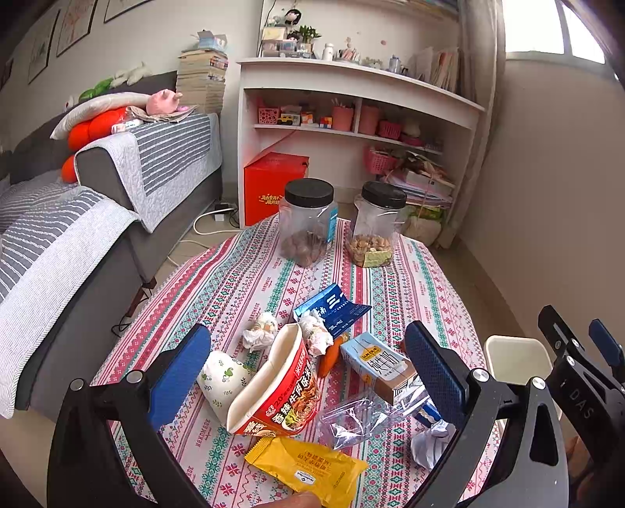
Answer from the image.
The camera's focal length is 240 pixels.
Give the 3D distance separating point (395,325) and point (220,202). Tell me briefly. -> Around 46.5 inches.
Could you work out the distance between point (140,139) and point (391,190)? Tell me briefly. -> Approximately 27.6 inches.
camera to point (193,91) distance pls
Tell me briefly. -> About 31.7 inches from the camera.
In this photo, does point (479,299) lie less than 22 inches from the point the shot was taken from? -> no
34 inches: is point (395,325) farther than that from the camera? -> no
